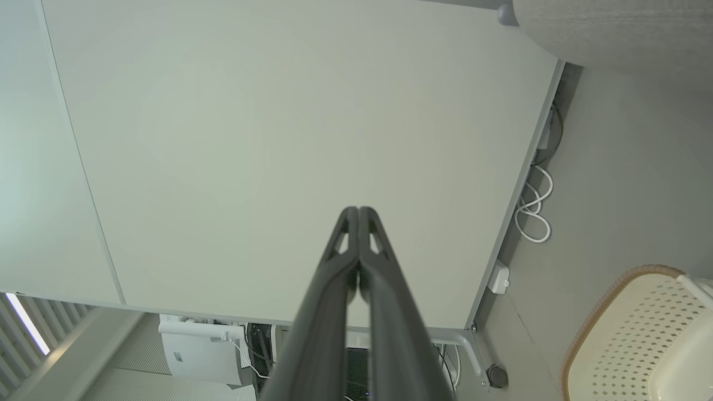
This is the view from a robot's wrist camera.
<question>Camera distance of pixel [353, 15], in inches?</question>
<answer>23.9</answer>
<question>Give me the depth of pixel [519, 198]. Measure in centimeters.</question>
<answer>86.7</answer>
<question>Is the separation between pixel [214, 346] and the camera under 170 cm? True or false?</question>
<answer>True.</answer>
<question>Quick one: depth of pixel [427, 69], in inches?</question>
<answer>25.7</answer>
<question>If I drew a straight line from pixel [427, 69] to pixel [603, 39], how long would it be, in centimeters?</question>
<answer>44.7</answer>
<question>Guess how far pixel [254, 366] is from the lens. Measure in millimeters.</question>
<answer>1204</answer>
